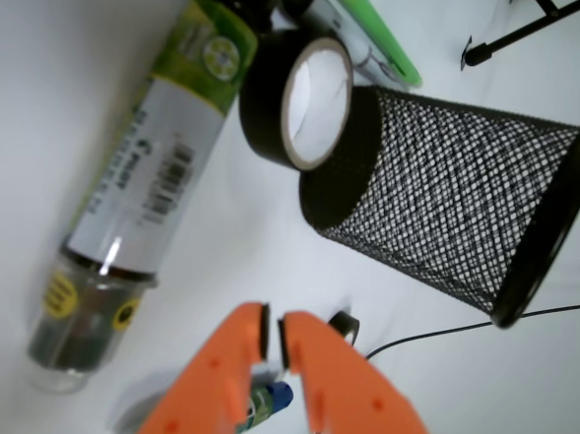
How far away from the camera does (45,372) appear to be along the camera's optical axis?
7.6 cm

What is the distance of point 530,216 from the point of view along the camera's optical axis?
11.5 centimetres

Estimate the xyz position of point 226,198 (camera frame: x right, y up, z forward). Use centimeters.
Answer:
(-2.3, 0.7, 12.5)

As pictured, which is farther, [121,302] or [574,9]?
[574,9]

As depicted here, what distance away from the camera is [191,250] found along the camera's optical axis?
0.121m

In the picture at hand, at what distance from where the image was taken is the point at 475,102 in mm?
424

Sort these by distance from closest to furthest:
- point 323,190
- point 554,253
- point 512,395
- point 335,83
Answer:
point 554,253, point 335,83, point 323,190, point 512,395

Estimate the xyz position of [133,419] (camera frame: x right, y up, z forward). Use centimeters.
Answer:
(-5.9, -7.7, 12.7)

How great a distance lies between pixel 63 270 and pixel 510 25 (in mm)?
525

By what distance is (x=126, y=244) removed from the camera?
0.075 m

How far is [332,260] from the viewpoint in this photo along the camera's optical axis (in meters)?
0.234

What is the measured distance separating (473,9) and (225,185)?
0.293m

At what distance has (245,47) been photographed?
8.3 centimetres

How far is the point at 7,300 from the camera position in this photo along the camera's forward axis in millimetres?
78

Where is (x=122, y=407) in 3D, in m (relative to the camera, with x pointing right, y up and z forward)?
(-0.060, -0.069, 0.120)

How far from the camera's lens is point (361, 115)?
0.511ft

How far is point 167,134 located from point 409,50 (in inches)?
7.47

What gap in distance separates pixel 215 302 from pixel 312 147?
0.077 metres

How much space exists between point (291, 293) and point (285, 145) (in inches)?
4.44

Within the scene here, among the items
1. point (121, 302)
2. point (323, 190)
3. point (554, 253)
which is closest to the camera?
point (121, 302)

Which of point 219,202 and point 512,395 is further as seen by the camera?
point 512,395

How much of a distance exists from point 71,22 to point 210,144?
0.116 ft

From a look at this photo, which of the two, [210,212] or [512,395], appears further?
[512,395]
